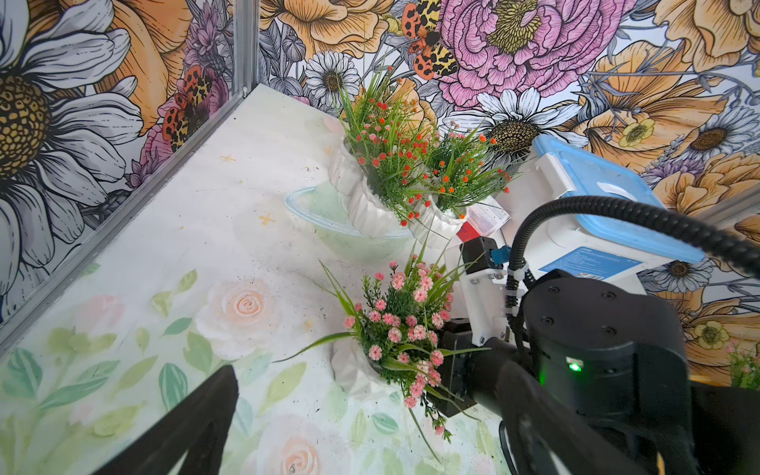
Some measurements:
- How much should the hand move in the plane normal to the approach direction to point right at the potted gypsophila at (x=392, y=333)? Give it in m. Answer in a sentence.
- Go 0.018 m right and 0.094 m down.
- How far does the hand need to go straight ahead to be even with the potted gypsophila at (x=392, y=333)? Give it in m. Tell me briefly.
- Around 0.108 m to go.
